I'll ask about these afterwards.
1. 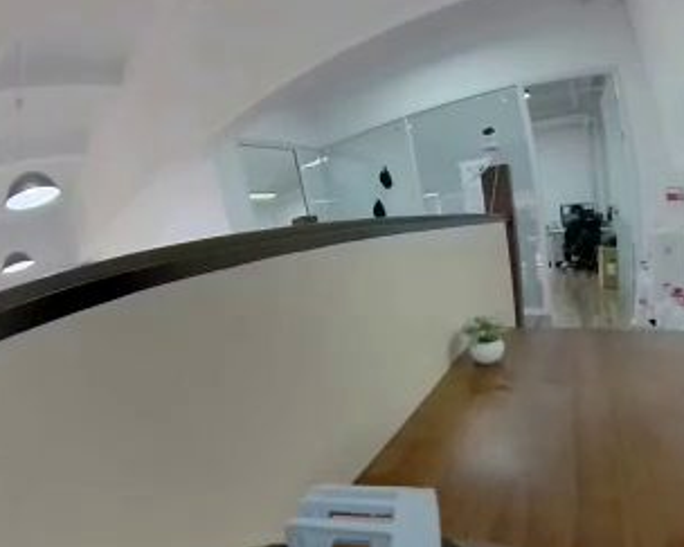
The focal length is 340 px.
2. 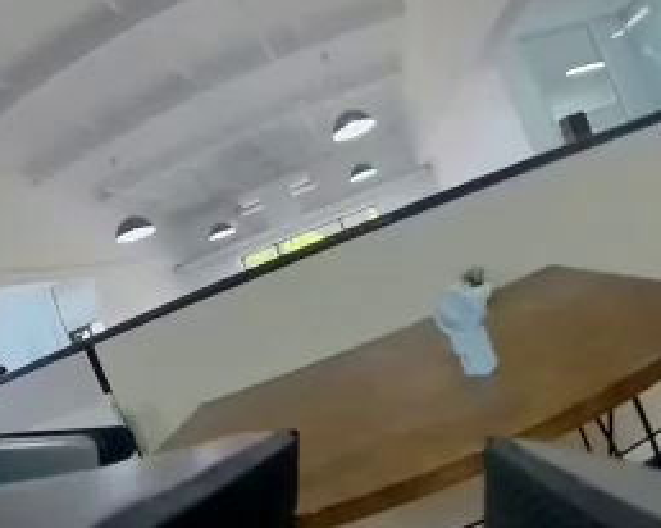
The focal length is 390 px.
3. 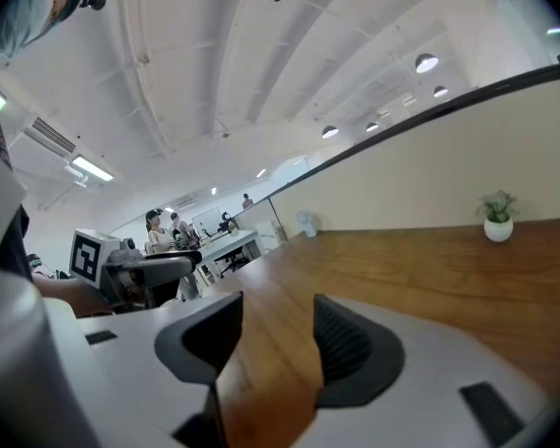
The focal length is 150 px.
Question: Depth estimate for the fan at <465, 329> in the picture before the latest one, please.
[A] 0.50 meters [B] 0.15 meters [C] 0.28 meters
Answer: A

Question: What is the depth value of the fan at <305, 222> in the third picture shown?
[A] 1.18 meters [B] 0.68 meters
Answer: B

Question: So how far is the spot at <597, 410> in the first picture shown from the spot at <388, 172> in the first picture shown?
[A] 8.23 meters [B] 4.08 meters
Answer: B

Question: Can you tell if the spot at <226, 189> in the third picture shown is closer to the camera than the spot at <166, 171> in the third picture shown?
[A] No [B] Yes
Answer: A

